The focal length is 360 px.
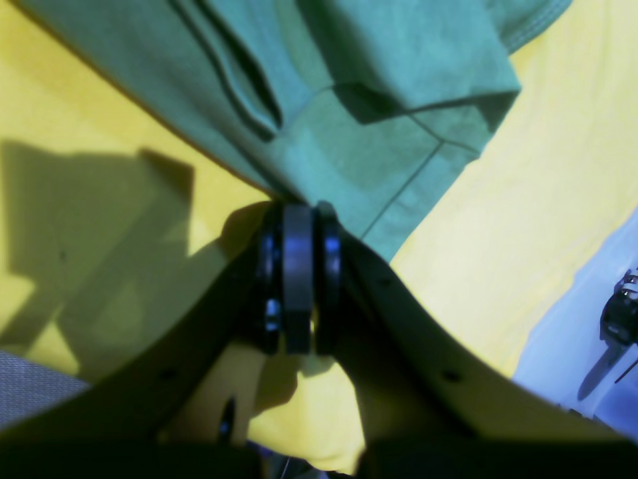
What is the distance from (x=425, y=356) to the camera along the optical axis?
0.062 meters

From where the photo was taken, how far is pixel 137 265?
10.0 cm

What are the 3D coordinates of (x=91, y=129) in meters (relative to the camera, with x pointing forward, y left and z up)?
(0.083, 0.053, 0.026)

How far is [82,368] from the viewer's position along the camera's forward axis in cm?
10.3

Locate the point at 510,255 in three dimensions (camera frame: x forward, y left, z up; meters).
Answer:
(0.200, -0.103, -0.008)

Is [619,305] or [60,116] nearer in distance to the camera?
[60,116]

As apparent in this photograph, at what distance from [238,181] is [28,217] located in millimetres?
52

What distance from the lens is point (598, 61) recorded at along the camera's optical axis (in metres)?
0.173

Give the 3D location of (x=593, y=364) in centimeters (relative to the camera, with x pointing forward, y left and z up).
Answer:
(38.1, -28.0, -12.7)

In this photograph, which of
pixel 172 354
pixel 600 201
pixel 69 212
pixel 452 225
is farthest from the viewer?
pixel 600 201

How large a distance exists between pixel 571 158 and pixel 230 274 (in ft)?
0.636

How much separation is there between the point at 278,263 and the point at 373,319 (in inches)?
1.15

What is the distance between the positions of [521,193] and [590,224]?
10.1cm

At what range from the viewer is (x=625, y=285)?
313 mm

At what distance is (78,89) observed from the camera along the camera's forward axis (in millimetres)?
79

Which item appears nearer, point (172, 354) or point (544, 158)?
point (172, 354)

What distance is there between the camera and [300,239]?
0.298 ft

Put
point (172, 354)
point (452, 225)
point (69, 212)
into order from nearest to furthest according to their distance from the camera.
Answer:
point (172, 354), point (69, 212), point (452, 225)

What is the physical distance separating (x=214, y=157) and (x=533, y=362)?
0.296 m

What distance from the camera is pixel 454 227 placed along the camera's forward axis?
164 millimetres

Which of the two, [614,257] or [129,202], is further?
[614,257]

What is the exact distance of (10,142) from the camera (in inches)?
2.98

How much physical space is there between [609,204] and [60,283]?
30.4 cm
